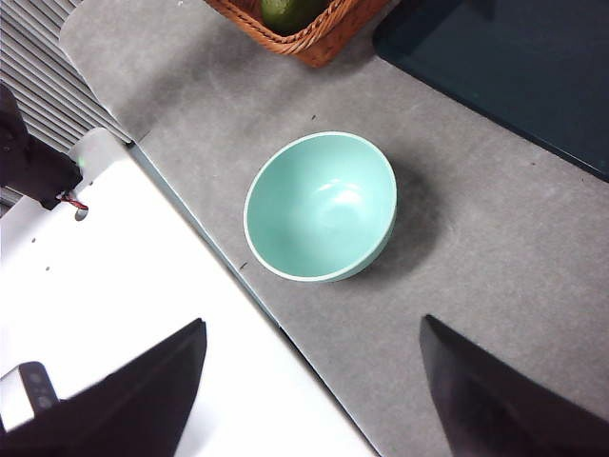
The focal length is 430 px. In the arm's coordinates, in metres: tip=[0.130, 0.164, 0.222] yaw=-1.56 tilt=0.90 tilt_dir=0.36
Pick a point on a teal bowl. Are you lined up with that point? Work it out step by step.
Teal bowl: pixel (320, 211)
Going straight down, the gripper lands at: (428, 393)
Error right in the picture: about -0.072 m
Error up in the picture: about 0.146 m
Picture right, in the arm's axes = (cos(yaw), sin(yaw)) = (cos(-1.56), sin(-1.56)) = (0.011, -1.000)
Picture up, in the arm's axes = (-sin(yaw), cos(yaw)) = (1.000, 0.011)
Move = error right * picture right + error up * picture up = -0.072 * (0.011, -1.000) + 0.146 * (1.000, 0.011) = (0.145, 0.074) m
Target = tip + move = (0.130, 0.164) + (0.145, 0.074) = (0.275, 0.238) m
Distance to move = sqrt(0.145^2 + 0.074^2) = 0.163 m
Lined up (within 0.02 m)? 0.163 >= 0.02, so no
